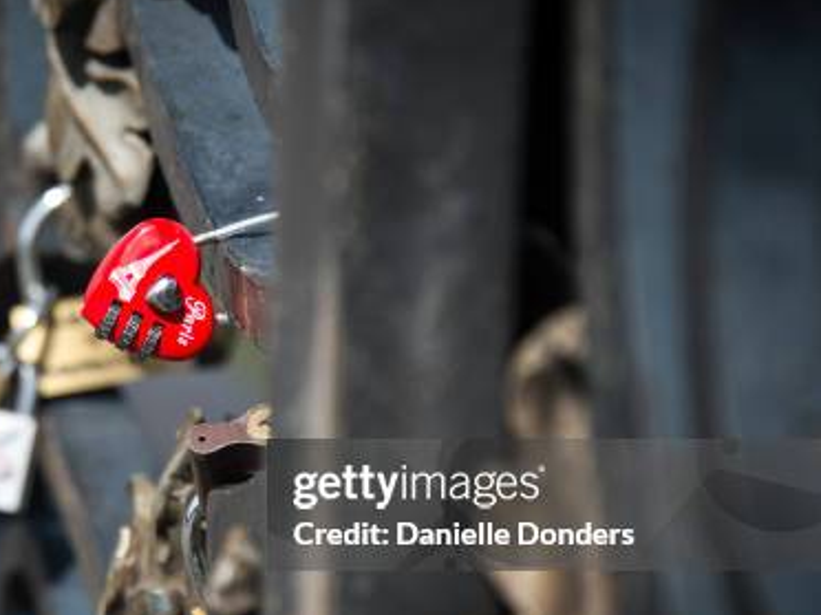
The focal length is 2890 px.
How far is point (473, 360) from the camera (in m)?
0.724
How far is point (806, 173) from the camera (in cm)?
69.9
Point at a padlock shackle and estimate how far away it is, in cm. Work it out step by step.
Location: (29, 247)
Edge pixels: (27, 305), (49, 188)
Size in the image = sqrt((49 - 27)^2 + (305 - 188)^2) = 119 px
Actual size: about 4.3 cm
Distance = focal length * actual size / size in the image = 2890 * 4.3 / 119 = 104.4 cm
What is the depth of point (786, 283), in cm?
70.1
